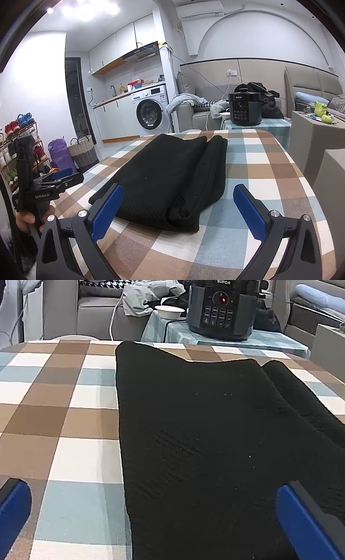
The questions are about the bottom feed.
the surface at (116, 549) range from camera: 19.8 cm
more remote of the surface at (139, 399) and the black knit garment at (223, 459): the surface at (139, 399)
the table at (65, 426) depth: 32.0 cm
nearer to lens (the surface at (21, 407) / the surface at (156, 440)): the surface at (156, 440)
